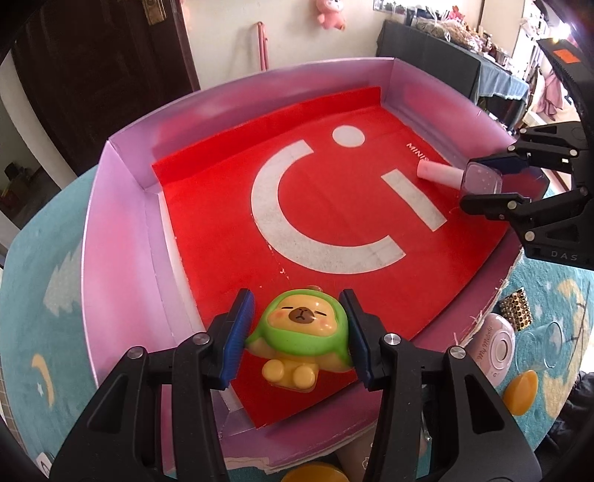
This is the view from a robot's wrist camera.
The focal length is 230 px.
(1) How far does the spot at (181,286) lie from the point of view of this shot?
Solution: 136 mm
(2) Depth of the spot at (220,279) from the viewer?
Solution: 139 mm
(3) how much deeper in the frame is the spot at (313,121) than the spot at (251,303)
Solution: 99 mm
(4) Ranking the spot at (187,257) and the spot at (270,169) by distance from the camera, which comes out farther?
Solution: the spot at (270,169)
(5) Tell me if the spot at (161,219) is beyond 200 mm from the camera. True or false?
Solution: false
